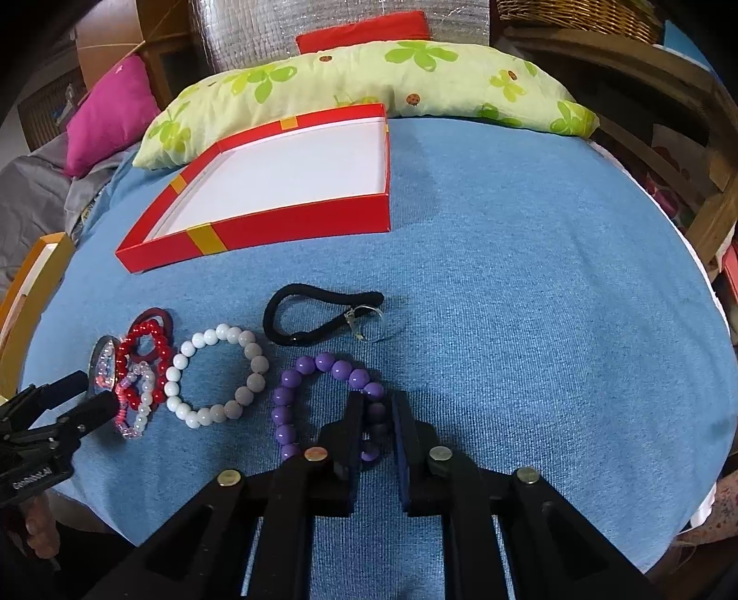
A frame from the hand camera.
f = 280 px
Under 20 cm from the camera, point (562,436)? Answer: Yep
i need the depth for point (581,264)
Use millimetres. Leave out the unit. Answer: 155
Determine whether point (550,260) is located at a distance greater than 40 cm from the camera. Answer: Nope
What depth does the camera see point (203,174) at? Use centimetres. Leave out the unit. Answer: 30.4
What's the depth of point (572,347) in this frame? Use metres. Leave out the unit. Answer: 0.125
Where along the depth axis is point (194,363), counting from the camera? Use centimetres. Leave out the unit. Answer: 14.4
